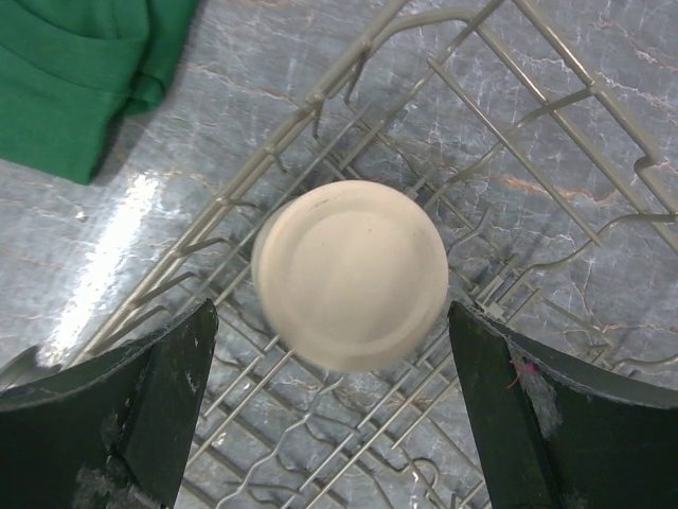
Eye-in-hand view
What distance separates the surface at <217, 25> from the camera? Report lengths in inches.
That's 10.0 in.
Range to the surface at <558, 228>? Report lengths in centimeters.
It's roughly 28.9 cm from the lens.
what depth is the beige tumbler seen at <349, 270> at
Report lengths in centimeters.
Estimated at 13.1 cm.
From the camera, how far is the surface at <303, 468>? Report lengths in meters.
The surface at <303, 468> sits about 0.287 m away.
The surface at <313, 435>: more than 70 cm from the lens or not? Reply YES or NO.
NO
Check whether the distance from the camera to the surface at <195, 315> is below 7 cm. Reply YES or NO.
NO
